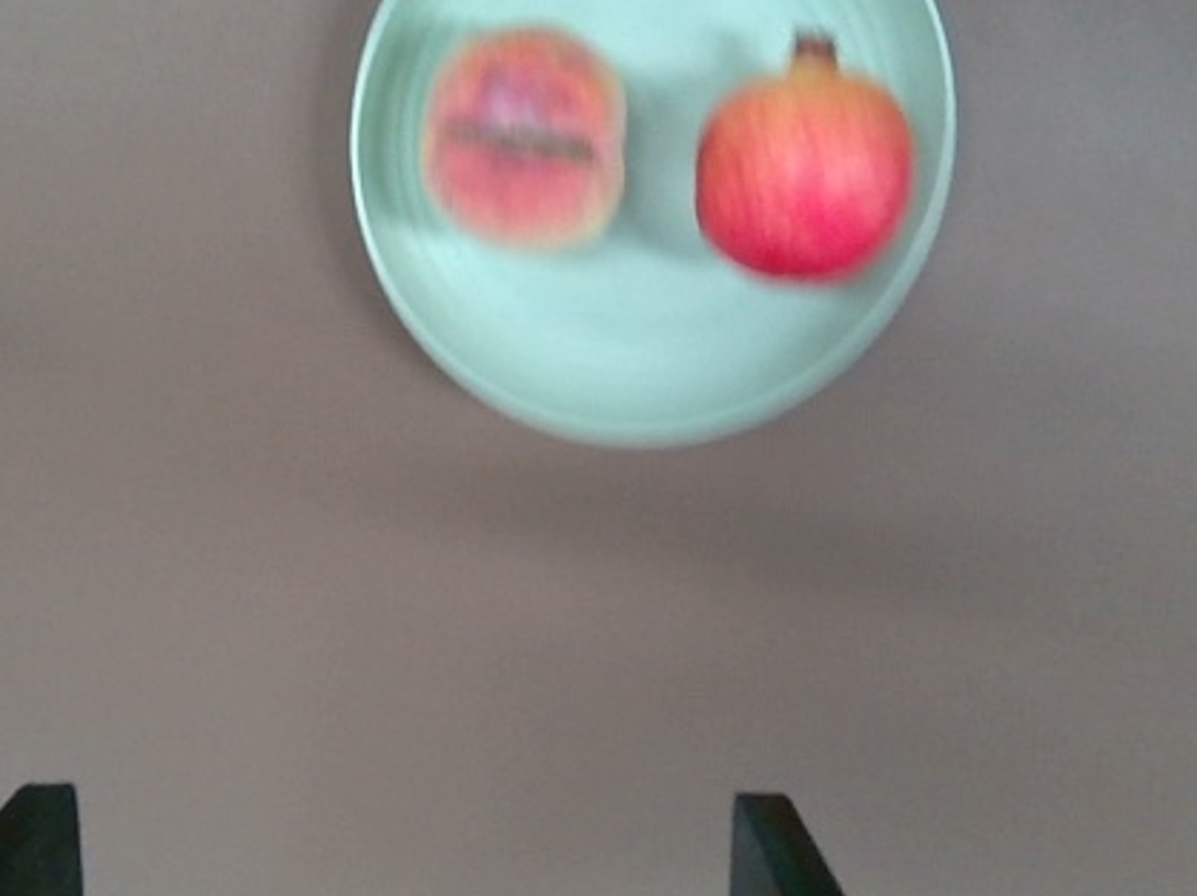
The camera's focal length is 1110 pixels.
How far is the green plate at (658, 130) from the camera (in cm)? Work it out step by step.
Physical size ≈ 22.4 cm
Edge pixels: (353, 130), (955, 130)
Size in the image = 955 − 353 = 602 px
Depth = focal length × physical size ÷ size in the image = 1110 × 22.4 ÷ 602 = 41.3 cm
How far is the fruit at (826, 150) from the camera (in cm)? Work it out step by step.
Physical size ≈ 7.6 cm
Edge pixels: (723, 254), (885, 92)
Size in the image = √((885 − 723)² + (254 − 92)²) = 229 px
Depth = focal length × physical size ÷ size in the image = 1110 × 7.6 ÷ 229 = 36.8 cm
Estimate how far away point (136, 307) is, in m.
0.446
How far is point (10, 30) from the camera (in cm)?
41.0
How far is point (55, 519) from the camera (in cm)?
47.4
